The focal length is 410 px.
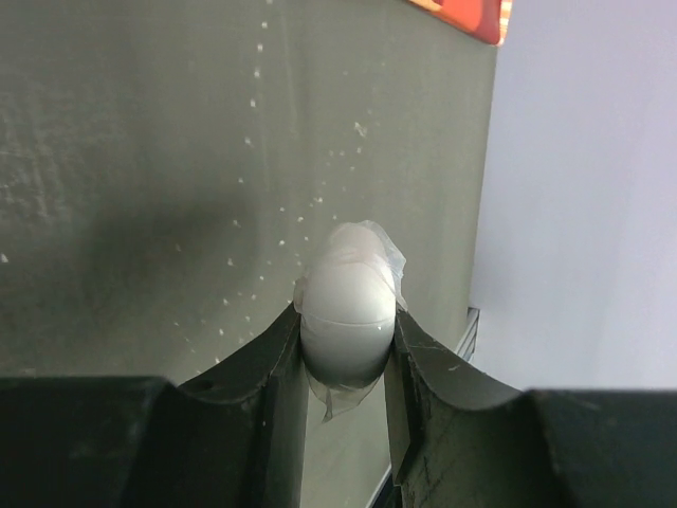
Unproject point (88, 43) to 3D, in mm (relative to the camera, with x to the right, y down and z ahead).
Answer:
(-61, -50, 98)

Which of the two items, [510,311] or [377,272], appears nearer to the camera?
[377,272]

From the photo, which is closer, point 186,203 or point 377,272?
point 377,272

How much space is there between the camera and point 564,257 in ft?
1.83

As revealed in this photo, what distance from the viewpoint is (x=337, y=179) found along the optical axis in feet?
0.69

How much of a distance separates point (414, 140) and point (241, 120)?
17.1 cm

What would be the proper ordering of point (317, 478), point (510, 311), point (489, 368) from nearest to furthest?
point (317, 478) → point (510, 311) → point (489, 368)

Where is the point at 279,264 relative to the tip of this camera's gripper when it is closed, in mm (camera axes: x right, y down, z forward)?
(-29, -15, 32)

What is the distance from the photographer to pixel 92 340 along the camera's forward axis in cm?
11.3

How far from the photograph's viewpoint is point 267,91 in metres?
0.15

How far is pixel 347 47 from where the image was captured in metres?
0.19

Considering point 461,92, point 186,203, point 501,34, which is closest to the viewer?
point 186,203

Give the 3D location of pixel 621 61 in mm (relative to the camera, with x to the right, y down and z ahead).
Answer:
(309, -214, 455)

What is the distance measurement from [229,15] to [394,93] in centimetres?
13.6

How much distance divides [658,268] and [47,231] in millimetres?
615

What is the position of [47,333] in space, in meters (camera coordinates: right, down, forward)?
(-0.074, 0.020, 0.102)

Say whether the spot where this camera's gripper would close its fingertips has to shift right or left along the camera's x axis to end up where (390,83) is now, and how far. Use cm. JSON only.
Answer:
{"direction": "right", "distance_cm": 2.7}

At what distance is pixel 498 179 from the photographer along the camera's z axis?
56.0cm

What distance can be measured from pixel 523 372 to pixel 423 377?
2.149ft

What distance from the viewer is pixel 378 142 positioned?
0.24 m

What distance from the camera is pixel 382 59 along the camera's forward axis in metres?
0.23

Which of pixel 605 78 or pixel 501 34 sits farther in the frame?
pixel 605 78

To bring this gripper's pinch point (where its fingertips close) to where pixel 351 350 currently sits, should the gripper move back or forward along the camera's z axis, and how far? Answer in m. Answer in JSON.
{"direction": "back", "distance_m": 0.055}

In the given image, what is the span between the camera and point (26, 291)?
0.10m

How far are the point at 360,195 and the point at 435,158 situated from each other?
130 millimetres

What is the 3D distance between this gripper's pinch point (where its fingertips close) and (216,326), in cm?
4.9

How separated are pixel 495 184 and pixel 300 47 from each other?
45.8cm
